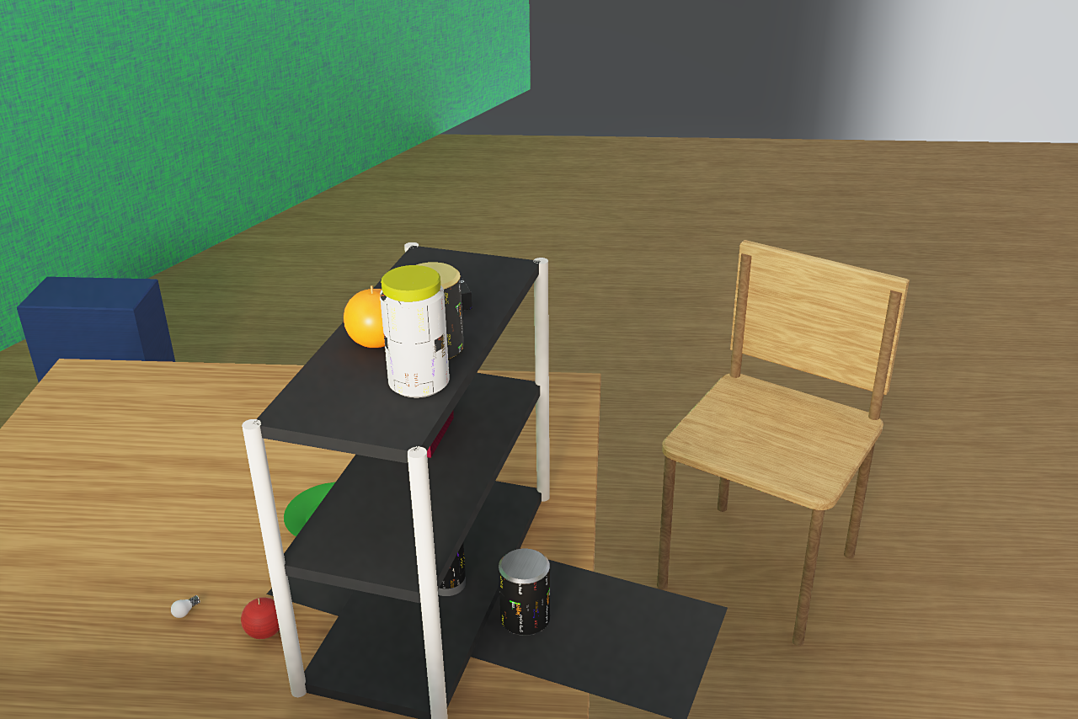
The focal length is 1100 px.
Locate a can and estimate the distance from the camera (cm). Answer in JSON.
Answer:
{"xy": [525, 591], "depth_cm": 156.8}

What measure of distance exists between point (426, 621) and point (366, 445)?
0.847 ft

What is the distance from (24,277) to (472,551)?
2933 millimetres

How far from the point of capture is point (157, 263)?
14.834 ft

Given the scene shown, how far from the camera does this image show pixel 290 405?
4.368 feet

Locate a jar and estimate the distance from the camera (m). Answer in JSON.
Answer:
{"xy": [414, 331], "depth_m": 1.287}

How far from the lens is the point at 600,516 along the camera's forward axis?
3180mm

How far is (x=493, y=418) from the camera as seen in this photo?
1685 millimetres

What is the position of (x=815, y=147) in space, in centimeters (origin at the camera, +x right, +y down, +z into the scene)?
(142.7, -109.3, 568.0)

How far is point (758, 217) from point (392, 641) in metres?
3.71

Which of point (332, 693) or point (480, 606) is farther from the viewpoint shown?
point (480, 606)

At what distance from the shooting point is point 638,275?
447.2cm

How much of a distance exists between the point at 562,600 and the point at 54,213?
3116 mm

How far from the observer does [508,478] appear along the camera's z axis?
1.94 meters

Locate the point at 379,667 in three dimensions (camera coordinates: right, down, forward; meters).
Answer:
(-0.224, 0.432, 1.547)

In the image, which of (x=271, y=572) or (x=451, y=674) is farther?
(x=451, y=674)

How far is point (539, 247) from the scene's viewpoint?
4.70 meters

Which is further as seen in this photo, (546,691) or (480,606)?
(480,606)

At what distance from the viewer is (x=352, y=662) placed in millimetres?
1555
